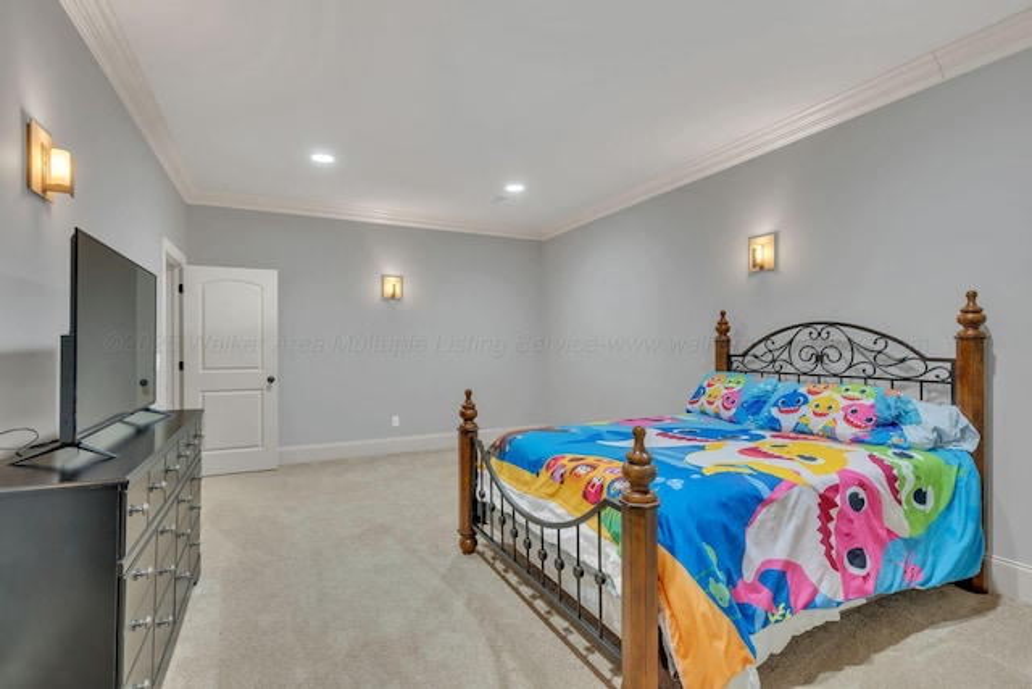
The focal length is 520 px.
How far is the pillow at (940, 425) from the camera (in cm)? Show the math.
Edges: (901, 426), (980, 438)
True size ≈ 37.8 cm
Apparent size = √((980 − 901)² + (438 − 426)²) = 80 px
Depth = focal length × true size / apparent size = 520 × 37.8 / 80 = 245.7 cm
